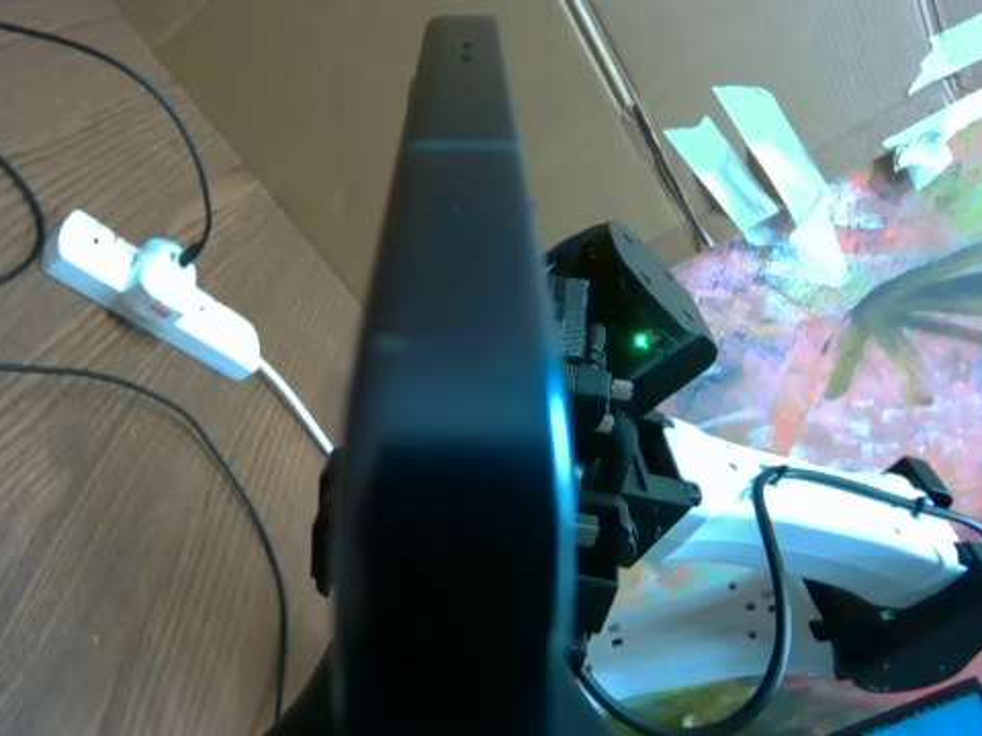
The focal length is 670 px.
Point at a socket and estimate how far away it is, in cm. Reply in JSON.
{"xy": [131, 277], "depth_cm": 52.8}
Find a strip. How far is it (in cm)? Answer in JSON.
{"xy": [698, 142], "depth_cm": 80.5}
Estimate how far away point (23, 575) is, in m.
0.38
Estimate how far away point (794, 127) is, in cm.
78.8
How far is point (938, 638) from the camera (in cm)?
37.4
